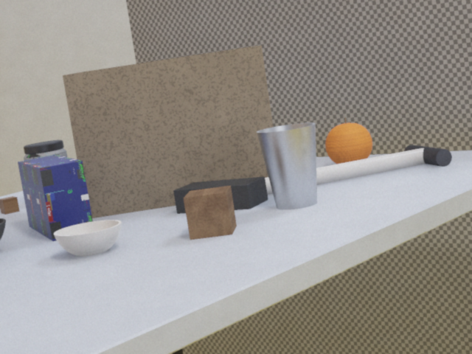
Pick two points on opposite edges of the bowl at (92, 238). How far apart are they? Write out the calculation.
True size ≈ 7.3 cm
Endpoints: (59, 244), (119, 234)
Size in pixels = sqrt((119 - 59)^2 + (244 - 234)^2) = 61 px
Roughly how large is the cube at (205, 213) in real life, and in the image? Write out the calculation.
True size ≈ 6.1 cm
Endpoints: (186, 216), (234, 209)
Size in pixels = sqrt((234 - 186)^2 + (216 - 209)^2) = 49 px
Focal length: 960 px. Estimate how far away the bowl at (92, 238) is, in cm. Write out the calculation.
Depth = focal length * true size / size in pixels = 960 * 7.3 / 61 = 114.9 cm
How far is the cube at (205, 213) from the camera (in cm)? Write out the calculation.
Depth = focal length * true size / size in pixels = 960 * 6.1 / 49 = 119.5 cm
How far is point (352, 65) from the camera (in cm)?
182.5
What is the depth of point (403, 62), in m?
1.752
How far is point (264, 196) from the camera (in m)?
1.378
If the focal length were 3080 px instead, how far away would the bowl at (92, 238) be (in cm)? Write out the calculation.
Depth = focal length * true size / size in pixels = 3080 * 7.3 / 61 = 368.6 cm
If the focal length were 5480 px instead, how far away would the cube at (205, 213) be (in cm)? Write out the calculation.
Depth = focal length * true size / size in pixels = 5480 * 6.1 / 49 = 682.2 cm
